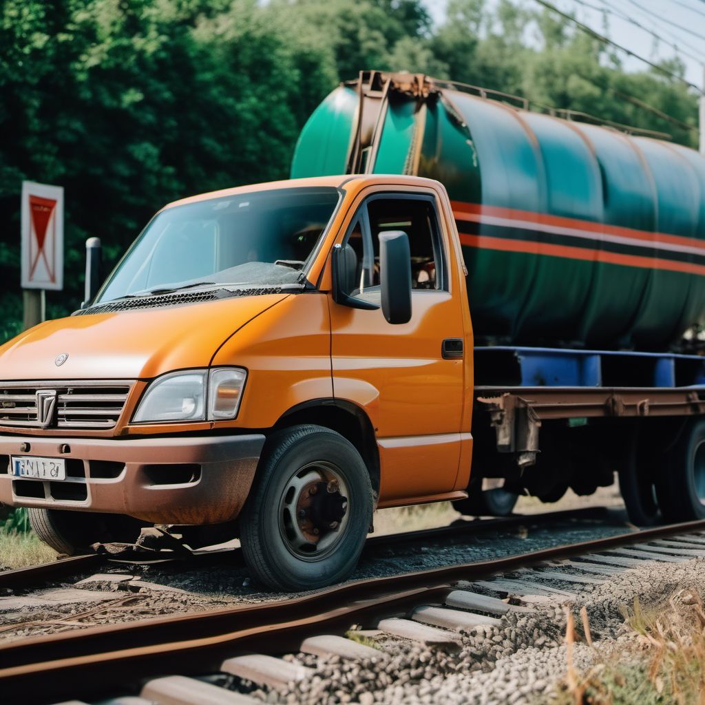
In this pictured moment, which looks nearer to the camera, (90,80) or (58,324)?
(58,324)

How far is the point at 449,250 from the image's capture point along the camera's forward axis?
6492mm

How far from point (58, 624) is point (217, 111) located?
2091 cm

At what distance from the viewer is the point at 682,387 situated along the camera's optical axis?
896 centimetres

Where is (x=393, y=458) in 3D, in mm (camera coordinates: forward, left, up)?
(5910, -253, -653)

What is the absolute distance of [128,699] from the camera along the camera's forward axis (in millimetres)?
3598

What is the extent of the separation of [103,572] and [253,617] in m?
2.00

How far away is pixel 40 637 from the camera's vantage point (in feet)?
13.1

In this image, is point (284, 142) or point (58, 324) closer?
point (58, 324)

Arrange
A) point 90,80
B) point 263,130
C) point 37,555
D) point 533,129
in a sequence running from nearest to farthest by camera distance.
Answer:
point 37,555
point 533,129
point 90,80
point 263,130

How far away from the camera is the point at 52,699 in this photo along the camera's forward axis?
359 centimetres

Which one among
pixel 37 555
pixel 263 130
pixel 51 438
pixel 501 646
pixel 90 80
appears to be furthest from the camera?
pixel 263 130

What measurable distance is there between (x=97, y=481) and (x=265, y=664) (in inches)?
63.4

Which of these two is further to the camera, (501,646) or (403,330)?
(403,330)

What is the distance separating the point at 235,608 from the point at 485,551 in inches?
139

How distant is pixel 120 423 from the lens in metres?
4.96

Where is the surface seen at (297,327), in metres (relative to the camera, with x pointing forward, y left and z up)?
(5.33, 0.31, 0.14)

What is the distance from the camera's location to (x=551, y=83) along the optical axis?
49.9 meters

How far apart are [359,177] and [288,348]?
142cm

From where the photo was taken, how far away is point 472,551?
296 inches

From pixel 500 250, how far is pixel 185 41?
60.1ft

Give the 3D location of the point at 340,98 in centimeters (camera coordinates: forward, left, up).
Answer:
(814, 10, 216)

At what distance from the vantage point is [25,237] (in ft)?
26.8
